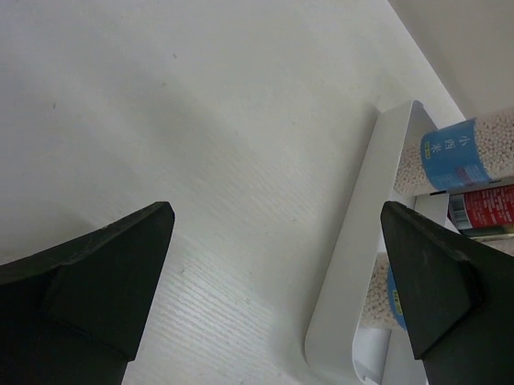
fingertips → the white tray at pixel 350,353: 0.119 meters
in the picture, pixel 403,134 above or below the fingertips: above
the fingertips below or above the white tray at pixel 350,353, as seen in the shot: above
